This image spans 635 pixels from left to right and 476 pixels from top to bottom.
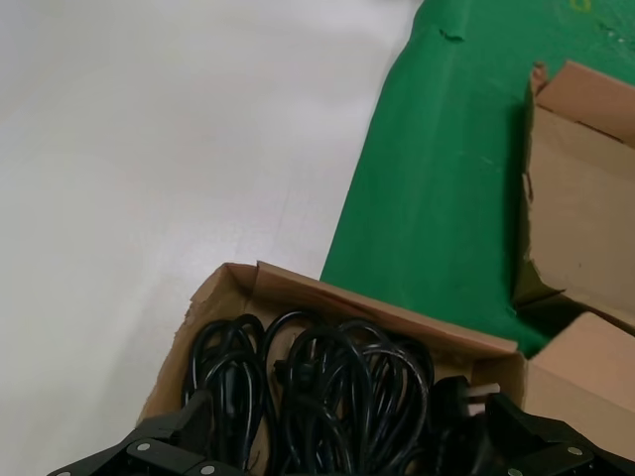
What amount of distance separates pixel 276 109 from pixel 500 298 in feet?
0.847

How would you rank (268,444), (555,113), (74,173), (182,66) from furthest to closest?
(555,113) → (182,66) → (74,173) → (268,444)

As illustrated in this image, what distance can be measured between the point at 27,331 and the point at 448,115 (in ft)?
1.301

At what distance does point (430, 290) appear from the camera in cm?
31.0

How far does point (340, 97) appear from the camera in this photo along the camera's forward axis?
383 millimetres

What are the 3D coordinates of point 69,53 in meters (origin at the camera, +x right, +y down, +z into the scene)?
(-0.221, -0.166, 0.340)

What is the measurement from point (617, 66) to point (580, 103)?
0.149 m

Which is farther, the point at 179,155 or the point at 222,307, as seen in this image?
the point at 179,155

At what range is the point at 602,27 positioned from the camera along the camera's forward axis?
1.674ft

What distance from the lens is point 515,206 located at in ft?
1.180

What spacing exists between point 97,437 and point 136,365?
0.046 meters

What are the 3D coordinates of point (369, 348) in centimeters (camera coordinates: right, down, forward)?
(3.0, 6.5, 23.3)

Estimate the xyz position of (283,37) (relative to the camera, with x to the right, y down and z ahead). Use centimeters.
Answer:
(-3.7, -21.0, 39.8)

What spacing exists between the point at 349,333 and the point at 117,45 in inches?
13.10

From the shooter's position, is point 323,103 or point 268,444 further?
point 323,103

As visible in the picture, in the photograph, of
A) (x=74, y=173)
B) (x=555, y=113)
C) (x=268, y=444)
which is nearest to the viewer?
(x=268, y=444)

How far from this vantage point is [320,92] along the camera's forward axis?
0.380 m

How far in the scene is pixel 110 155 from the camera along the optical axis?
311 millimetres

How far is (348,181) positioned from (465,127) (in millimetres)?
143

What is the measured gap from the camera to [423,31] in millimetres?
411

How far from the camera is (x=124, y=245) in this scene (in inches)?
11.26

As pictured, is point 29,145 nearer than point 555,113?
Yes

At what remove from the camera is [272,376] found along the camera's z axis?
26.1 cm
